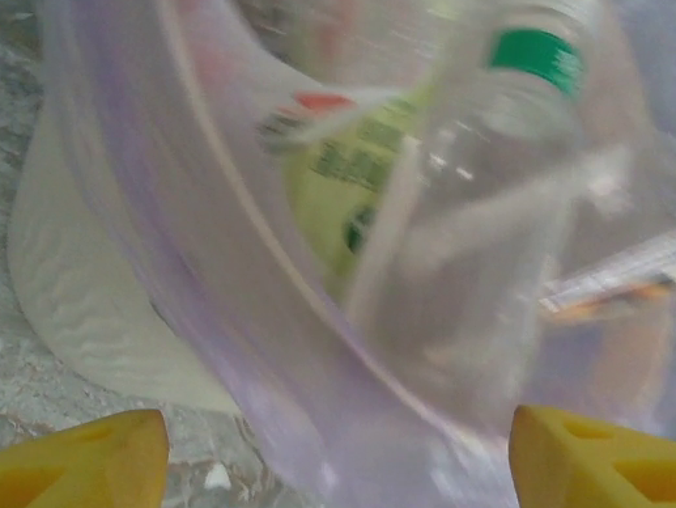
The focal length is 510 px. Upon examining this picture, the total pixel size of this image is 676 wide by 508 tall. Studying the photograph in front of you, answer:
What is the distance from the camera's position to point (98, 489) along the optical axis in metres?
0.068

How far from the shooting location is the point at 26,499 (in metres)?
0.071

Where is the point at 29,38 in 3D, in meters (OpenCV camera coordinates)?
(-0.223, -0.155, 0.360)

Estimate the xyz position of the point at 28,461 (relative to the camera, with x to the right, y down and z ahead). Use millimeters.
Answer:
(-43, 29, 71)

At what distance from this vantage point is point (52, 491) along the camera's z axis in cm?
6.4

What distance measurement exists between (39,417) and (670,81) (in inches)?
28.23

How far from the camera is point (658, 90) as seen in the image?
2.041ft

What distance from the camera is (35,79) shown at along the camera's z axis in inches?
14.02

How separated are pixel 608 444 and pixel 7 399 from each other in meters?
0.338

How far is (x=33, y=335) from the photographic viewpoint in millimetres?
322

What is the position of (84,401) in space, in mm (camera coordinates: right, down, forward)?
(-167, 96, 334)

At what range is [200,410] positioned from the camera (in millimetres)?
384

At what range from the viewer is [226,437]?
0.393 metres

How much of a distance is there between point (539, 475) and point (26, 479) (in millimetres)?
76

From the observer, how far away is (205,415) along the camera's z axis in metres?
0.386
